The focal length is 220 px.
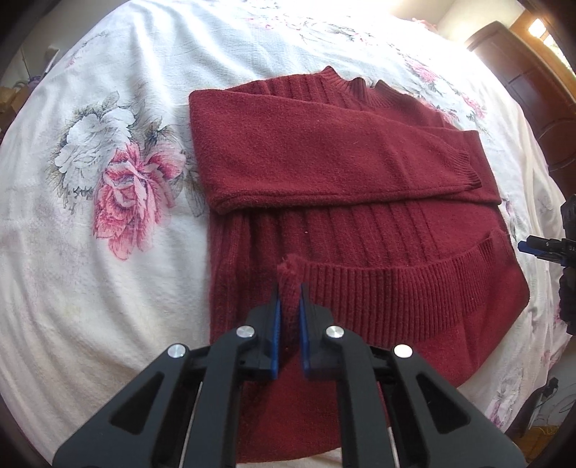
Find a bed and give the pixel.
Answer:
(90,288)

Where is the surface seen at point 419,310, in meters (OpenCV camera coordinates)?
(0.111, 0.063, 0.159)

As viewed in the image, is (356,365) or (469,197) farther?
(469,197)

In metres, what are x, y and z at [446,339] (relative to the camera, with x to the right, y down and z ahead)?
(0.148, 0.097, 0.154)

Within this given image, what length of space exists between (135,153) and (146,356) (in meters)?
0.193

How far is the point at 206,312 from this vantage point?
14.7cm

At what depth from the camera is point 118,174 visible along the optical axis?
0.523 ft

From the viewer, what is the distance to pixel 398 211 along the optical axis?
0.208 m

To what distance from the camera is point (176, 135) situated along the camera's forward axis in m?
0.194

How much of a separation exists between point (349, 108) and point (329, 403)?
1.084ft

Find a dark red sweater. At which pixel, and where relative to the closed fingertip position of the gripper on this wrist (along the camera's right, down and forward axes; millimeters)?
(360, 223), offset (64, -47, 60)

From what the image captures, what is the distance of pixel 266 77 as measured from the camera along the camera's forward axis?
26.9 cm

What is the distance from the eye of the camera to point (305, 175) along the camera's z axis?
193mm

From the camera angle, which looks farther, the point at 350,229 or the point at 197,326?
the point at 350,229

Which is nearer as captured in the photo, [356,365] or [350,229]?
[356,365]

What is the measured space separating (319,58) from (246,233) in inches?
15.03

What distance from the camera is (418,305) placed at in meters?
0.160

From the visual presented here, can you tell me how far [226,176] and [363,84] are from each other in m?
0.278

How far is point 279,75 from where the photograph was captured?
10.75 inches
